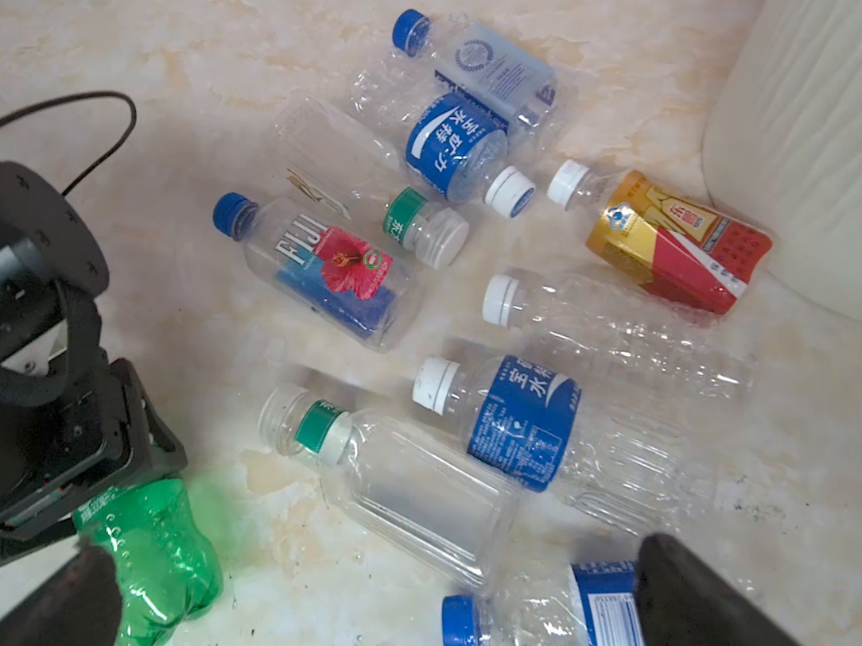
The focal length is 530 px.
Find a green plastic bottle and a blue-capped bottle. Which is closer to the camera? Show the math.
Green plastic bottle: pixel (140, 522), depth: about 29.0 cm
Blue-capped bottle: pixel (304, 254), depth: about 36.1 cm
Comparison: 29.0 < 36.1
Closer: green plastic bottle
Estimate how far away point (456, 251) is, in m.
0.385
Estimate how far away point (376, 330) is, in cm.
35.9
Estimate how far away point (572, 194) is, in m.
0.368
